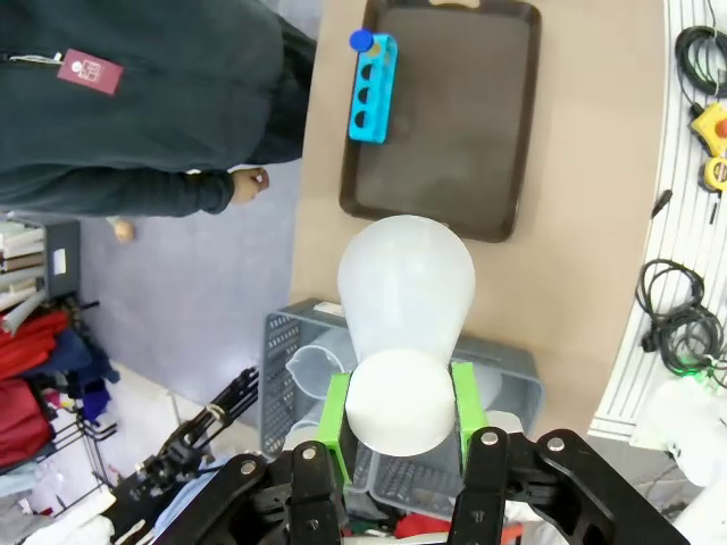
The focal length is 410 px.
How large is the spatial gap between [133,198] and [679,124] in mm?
1024

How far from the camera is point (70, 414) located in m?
2.604

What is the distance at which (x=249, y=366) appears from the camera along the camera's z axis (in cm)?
201.4

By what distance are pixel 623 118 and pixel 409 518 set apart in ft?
5.896

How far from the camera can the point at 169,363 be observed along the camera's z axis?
2.231 m

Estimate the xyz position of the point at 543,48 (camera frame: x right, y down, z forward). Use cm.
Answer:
(28.0, -36.4, 53.9)

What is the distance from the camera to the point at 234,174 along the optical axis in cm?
85.5

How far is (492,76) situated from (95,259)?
261.9 centimetres

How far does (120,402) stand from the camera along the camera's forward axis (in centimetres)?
251.5

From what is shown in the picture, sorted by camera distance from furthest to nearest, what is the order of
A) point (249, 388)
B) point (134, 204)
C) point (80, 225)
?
point (80, 225)
point (249, 388)
point (134, 204)

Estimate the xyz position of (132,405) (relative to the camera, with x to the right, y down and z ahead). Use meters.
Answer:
(-1.632, 0.886, 2.462)

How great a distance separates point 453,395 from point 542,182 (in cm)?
55.2

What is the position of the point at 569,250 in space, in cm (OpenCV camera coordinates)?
(32.1, -4.5, 59.8)

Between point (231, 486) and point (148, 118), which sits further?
point (148, 118)

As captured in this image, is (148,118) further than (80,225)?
No

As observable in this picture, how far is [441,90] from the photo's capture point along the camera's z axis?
60.4 cm

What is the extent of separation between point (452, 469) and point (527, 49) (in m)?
0.760

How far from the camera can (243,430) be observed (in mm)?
2095

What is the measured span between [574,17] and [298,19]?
4.633ft

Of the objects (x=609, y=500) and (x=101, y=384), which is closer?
(x=609, y=500)

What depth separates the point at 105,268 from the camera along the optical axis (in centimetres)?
227.2

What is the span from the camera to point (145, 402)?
2392 millimetres

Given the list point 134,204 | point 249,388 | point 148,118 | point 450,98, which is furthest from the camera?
point 249,388
